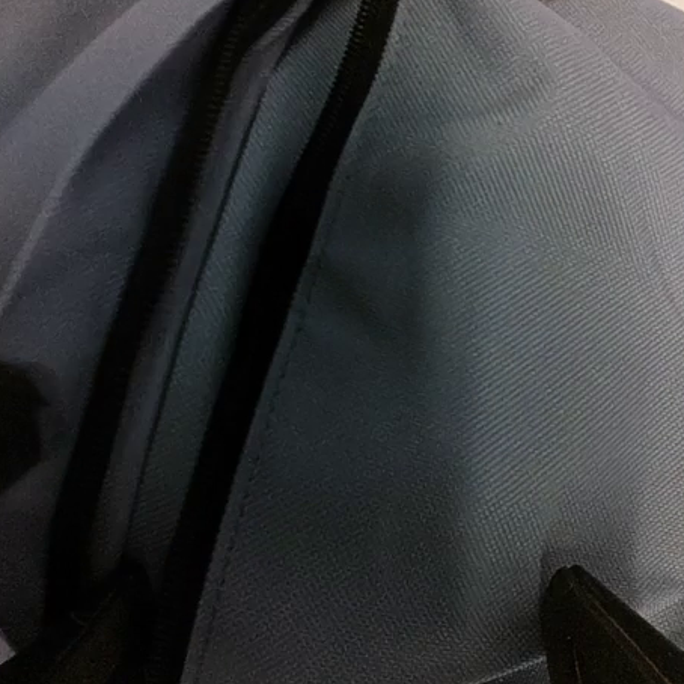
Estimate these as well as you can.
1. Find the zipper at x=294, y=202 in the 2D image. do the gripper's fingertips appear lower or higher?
Lower.
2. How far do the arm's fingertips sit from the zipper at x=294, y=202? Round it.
0.08 m.
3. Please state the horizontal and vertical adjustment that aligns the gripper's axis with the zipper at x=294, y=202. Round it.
Left 0.02 m and up 0.07 m.
